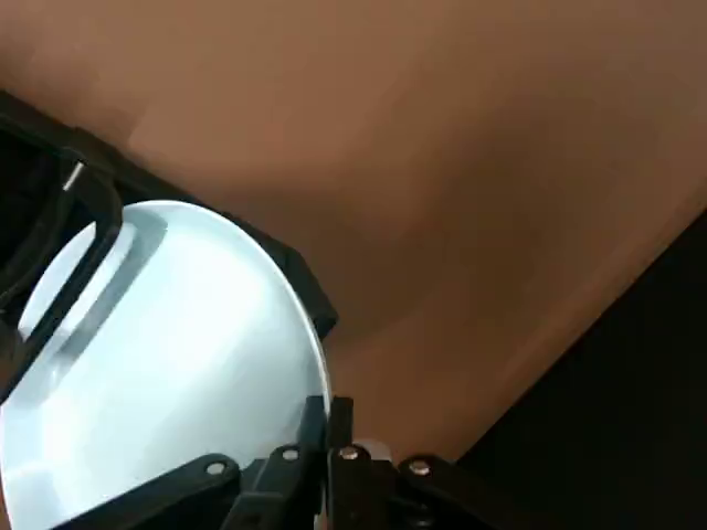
(1) Kindly provide the distance between the spot at (168, 102) and the spot at (3, 219). Report lengths in cm. Answer in a sentence.
Solution: Between the spot at (168, 102) and the spot at (3, 219), the distance is 9.5 centimetres.
(2) Kindly provide the distance between the spot at (479, 156) and the spot at (470, 146). Report lengths in cm. Answer in a sentence.
Solution: Between the spot at (479, 156) and the spot at (470, 146), the distance is 1.4 centimetres.
(3) Kindly provide the distance between the spot at (687, 272) and the spot at (102, 226). Report lengths in cm. Answer in a sentence.
Solution: Between the spot at (687, 272) and the spot at (102, 226), the distance is 56.8 centimetres.
(4) 4.3 centimetres — is the spot at (403, 498) closer than that to the camera?
Solution: nope
(5) camera to the spot at (168, 102) longer than camera to the spot at (470, 146)?
Solution: nope
(6) How much more distant than the spot at (102, 226) is the spot at (687, 272) in cm? Answer in a sentence.
Solution: Along the optical axis, the spot at (687, 272) lies beyond the spot at (102, 226) by 28.7 centimetres.
